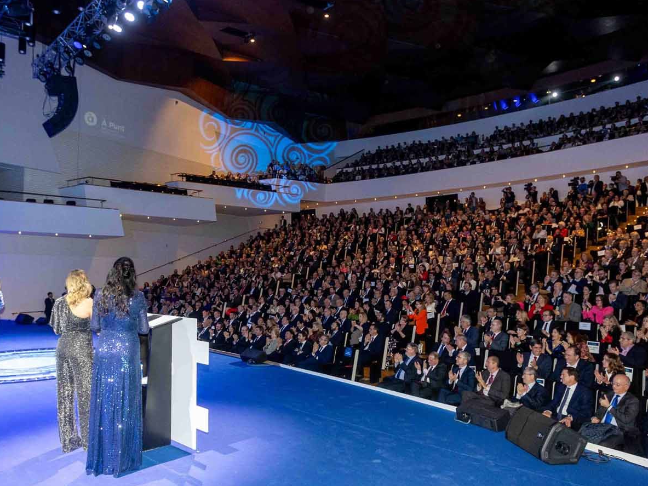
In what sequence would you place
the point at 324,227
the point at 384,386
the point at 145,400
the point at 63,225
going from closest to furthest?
the point at 145,400, the point at 384,386, the point at 63,225, the point at 324,227

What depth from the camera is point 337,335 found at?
29.7 ft

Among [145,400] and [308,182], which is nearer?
[145,400]

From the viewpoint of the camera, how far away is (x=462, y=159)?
19.4 meters

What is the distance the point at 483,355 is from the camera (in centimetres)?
741

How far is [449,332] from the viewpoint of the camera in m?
7.51

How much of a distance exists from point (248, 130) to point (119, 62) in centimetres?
652

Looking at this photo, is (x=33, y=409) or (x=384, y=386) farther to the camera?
(x=384, y=386)

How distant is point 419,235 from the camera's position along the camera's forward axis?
15260mm

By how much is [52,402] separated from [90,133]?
1374 cm

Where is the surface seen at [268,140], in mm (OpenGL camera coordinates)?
(-2528, 4583, -24041)

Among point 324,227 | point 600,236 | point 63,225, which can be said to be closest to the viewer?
point 600,236

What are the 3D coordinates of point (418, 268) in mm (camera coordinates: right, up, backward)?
(1973, -541, -11475)

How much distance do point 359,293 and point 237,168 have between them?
42.1ft

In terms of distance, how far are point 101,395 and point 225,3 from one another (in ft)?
45.0

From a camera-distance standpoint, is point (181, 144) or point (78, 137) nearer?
point (78, 137)

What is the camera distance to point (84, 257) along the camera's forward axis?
17.7 metres

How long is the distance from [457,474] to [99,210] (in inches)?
562

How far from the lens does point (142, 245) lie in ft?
64.2

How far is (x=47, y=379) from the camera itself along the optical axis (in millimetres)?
6731

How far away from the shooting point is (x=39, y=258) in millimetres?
16571

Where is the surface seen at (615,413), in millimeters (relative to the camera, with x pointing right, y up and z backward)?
(2567, -1511, -4930)

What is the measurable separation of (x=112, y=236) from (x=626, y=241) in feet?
45.4
